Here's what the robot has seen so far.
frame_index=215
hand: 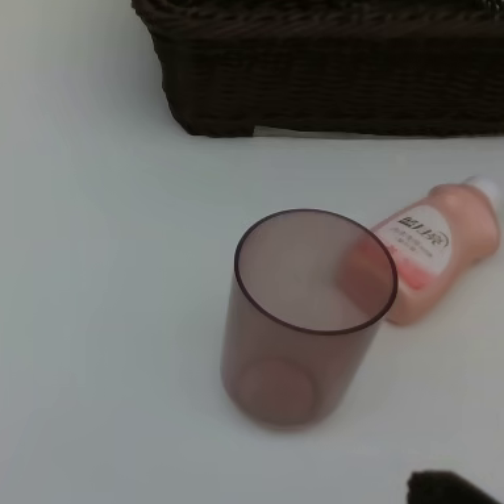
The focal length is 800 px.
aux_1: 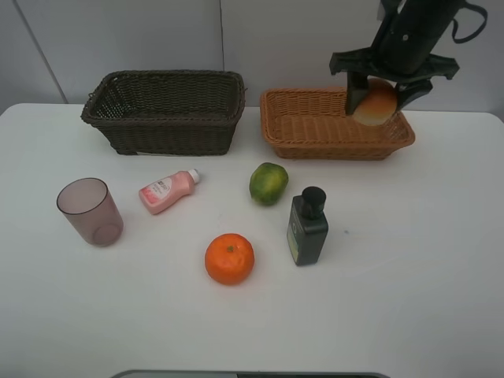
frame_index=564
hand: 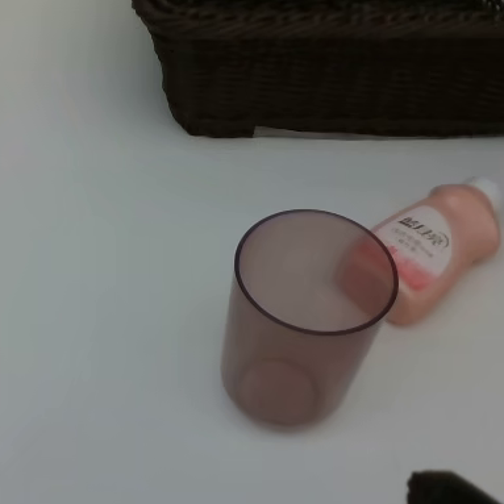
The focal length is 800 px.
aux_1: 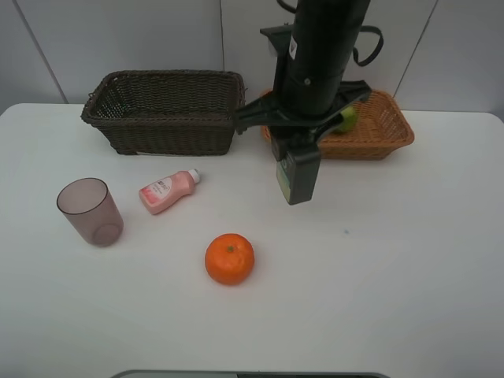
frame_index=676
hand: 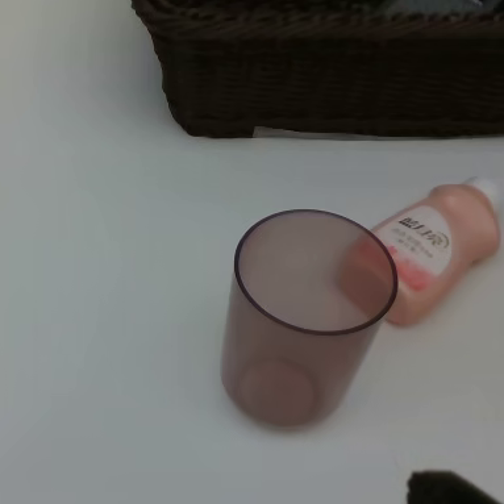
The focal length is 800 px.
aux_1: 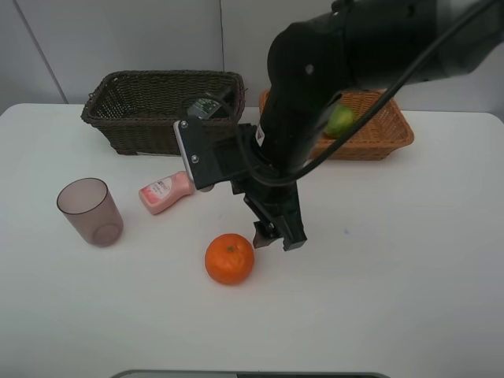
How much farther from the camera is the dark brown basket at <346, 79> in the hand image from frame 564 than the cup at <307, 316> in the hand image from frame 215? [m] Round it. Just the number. 0.10
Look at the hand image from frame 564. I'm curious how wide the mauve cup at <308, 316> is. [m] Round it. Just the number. 0.06
